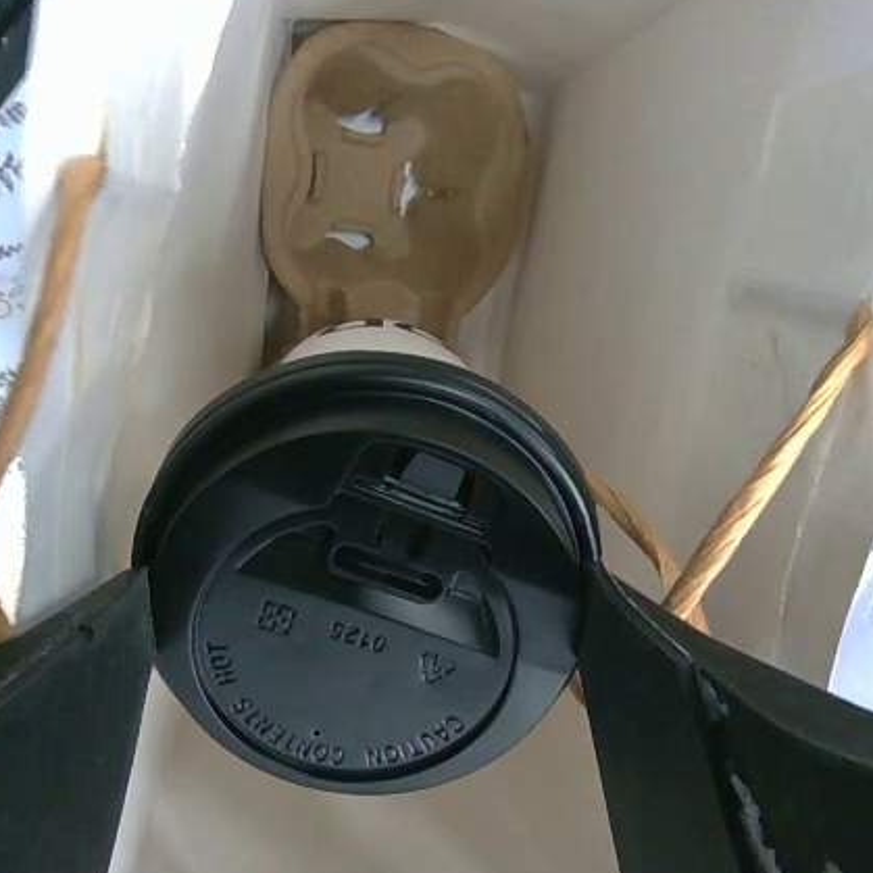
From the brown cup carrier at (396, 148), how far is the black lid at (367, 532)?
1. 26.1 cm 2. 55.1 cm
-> 1
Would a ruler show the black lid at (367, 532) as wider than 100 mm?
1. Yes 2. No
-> 2
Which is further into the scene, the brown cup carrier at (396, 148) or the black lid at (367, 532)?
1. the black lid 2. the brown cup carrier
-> 2
